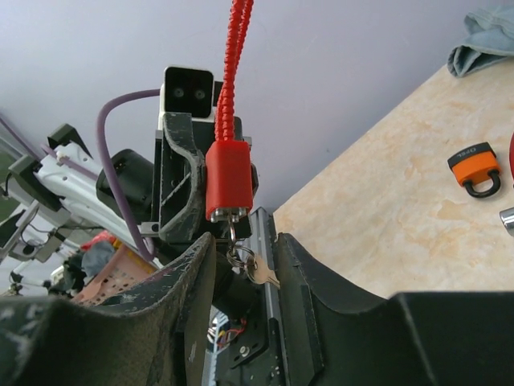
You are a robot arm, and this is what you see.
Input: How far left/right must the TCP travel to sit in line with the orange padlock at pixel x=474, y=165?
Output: right 249 mm
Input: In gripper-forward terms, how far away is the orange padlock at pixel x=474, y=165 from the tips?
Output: about 170 mm
